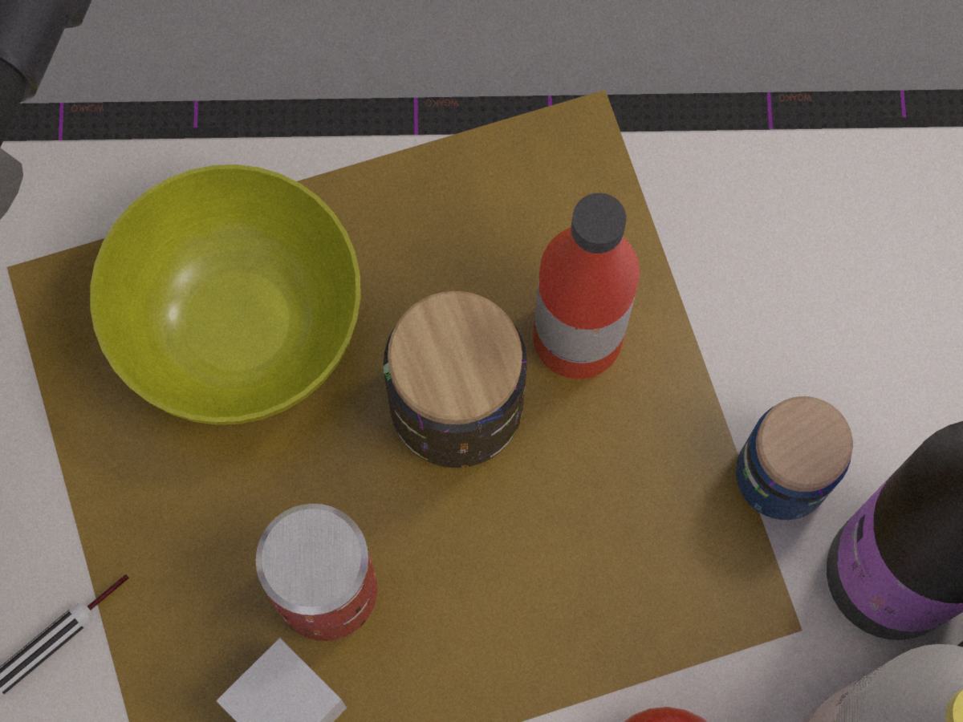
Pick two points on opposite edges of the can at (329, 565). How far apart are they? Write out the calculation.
Physical size: about 6.3 cm
Edges: (269, 596), (366, 548)
Apparent size = sqrt((366 - 269)^2 + (596 - 548)^2) = 108 px
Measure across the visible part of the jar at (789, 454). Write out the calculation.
Physical size: about 6.0 cm
Edges: (752, 432), (837, 483)
Apparent size = sqrt((837 - 752)^2 + (483 - 432)^2) = 99 px
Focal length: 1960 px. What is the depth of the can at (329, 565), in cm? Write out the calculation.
Distance from the camera = focal length * physical size / apparent size = 1960 * 6.3 / 108 = 114.3 cm
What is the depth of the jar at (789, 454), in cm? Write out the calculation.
Distance from the camera = focal length * physical size / apparent size = 1960 * 6.0 / 99 = 118.8 cm
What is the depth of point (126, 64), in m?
1.940
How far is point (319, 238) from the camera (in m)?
1.289
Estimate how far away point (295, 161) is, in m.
1.343
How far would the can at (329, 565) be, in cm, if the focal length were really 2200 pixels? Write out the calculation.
Distance from the camera = focal length * physical size / apparent size = 2200 * 6.3 / 108 = 128.3 cm
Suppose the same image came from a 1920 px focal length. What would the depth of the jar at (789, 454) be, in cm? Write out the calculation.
Distance from the camera = focal length * physical size / apparent size = 1920 * 6.0 / 99 = 116.4 cm
